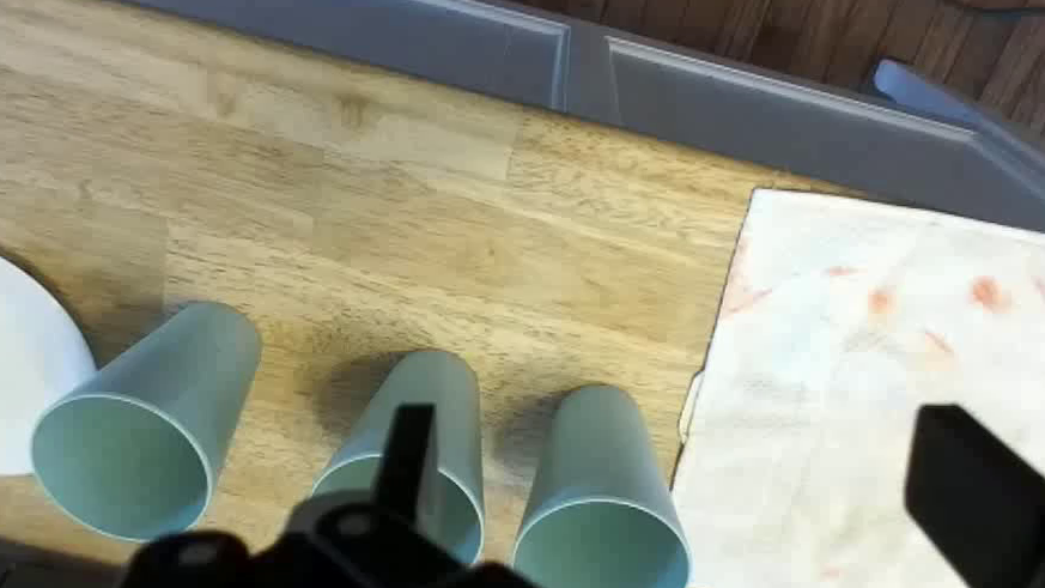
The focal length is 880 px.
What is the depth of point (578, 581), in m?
0.47
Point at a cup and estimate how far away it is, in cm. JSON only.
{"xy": [134, 435], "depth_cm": 48.6}
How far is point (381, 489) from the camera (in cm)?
12.6
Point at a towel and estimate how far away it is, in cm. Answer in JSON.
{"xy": [900, 309], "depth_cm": 48.8}
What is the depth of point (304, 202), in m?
0.49
